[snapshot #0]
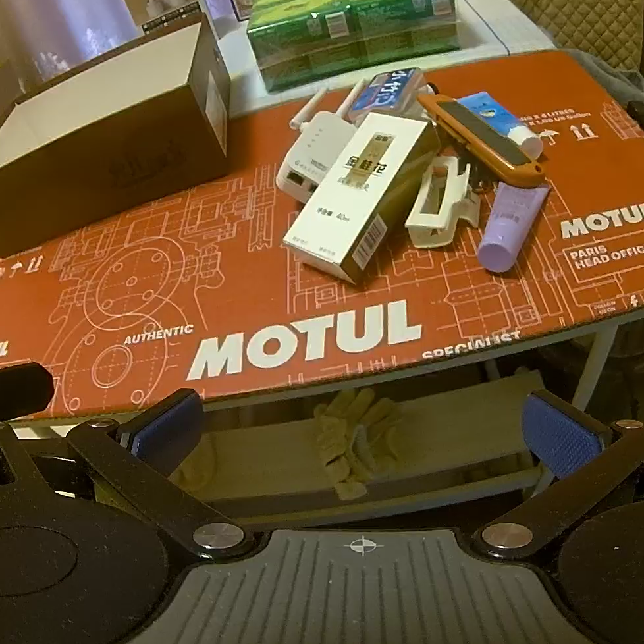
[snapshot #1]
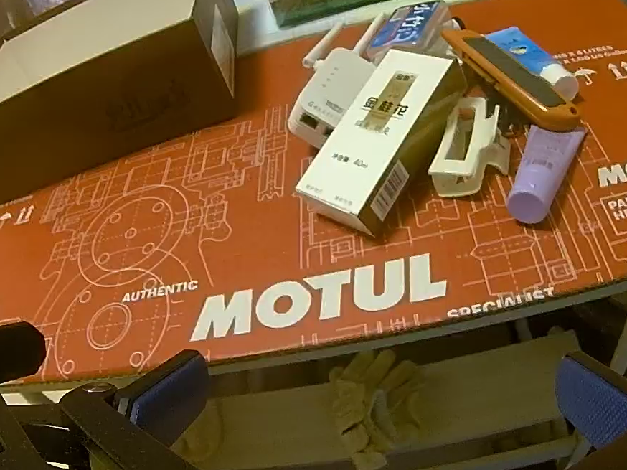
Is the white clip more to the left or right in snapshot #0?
right
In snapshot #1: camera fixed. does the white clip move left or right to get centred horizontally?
left
